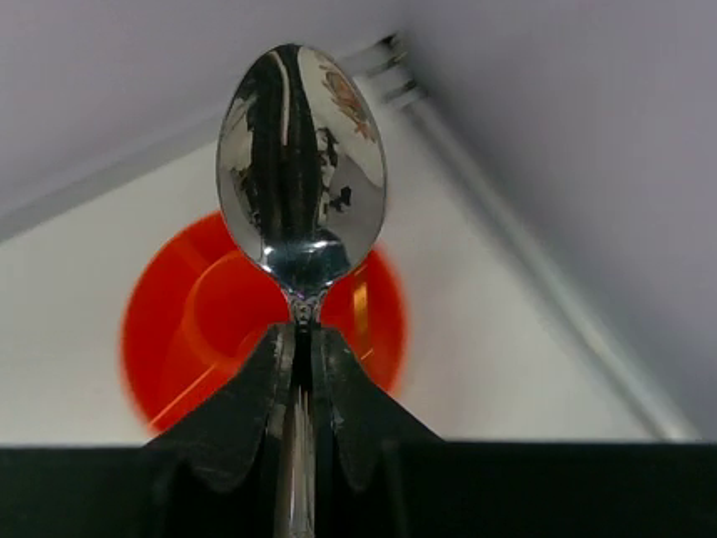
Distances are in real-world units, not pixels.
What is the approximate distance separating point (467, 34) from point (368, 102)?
8.8 cm

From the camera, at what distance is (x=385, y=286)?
1.115 feet

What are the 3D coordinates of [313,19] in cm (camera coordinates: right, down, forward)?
(-3.5, -19.0, 49.4)

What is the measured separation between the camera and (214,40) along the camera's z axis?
462 mm

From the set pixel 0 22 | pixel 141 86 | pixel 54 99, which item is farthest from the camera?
pixel 141 86

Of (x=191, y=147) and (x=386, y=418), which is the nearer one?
(x=386, y=418)

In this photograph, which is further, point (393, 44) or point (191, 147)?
point (393, 44)

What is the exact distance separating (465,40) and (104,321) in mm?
323

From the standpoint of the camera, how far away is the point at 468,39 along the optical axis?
475mm

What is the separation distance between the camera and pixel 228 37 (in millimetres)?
467

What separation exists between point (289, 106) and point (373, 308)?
0.750 feet

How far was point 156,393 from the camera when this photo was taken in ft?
1.060

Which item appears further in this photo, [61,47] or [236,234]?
[61,47]

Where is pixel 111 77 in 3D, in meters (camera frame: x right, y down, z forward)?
(-0.173, -0.134, 0.442)

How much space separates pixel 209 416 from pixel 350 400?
21mm

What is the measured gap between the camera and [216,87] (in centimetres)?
50.0

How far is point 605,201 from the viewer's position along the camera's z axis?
41.8 cm

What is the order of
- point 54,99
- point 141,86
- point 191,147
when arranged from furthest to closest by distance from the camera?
point 191,147
point 141,86
point 54,99

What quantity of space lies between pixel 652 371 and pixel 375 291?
0.205 meters

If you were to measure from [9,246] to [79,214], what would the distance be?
56mm

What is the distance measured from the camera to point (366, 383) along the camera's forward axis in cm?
10.5

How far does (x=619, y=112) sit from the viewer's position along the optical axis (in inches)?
14.59

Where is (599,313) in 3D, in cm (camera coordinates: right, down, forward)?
(15.8, 2.9, 44.9)
